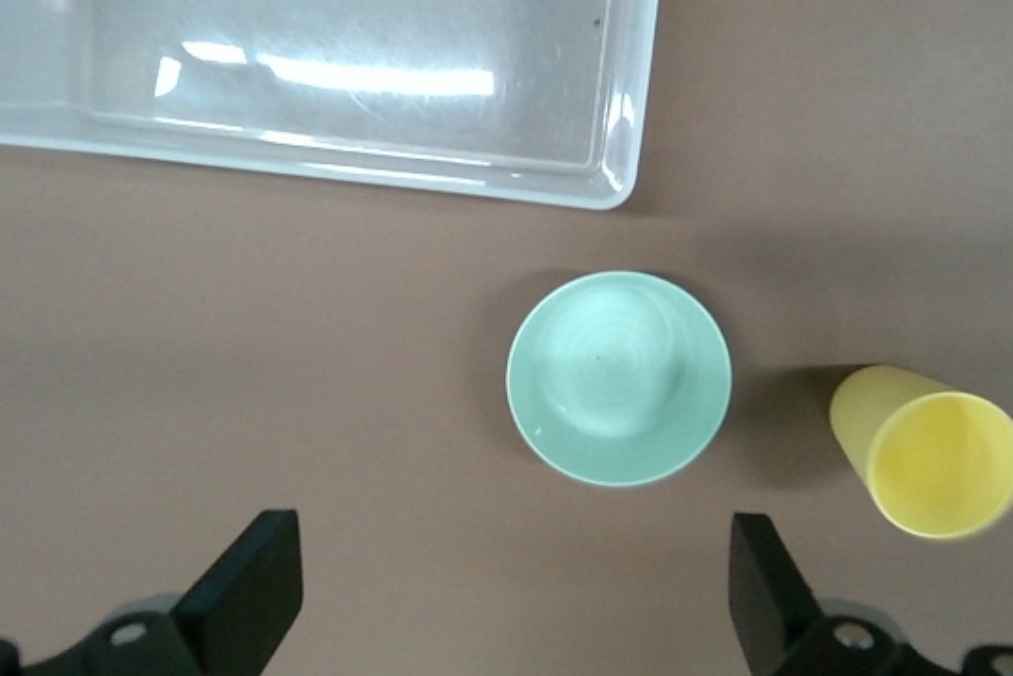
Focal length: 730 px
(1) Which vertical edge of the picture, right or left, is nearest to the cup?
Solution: right
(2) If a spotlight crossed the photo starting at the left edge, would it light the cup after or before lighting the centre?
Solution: after
